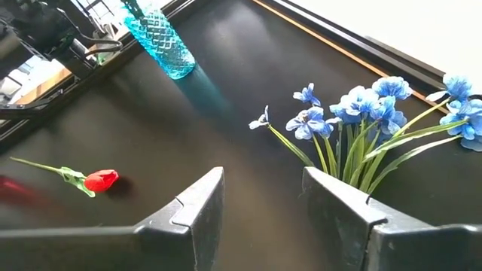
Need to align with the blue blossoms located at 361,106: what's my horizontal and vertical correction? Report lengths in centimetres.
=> 9.4 right, then 0.3 up
